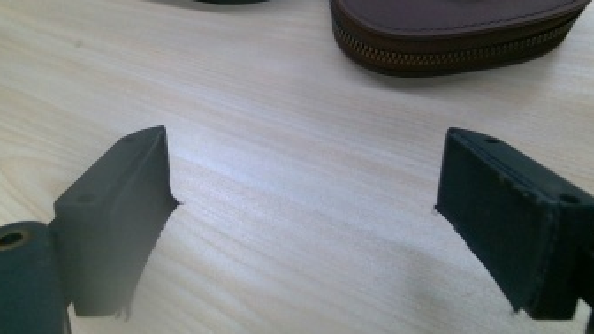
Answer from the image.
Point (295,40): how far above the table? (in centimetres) 0.0
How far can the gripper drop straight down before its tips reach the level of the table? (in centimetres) 4.5
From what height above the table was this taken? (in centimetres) 14.3
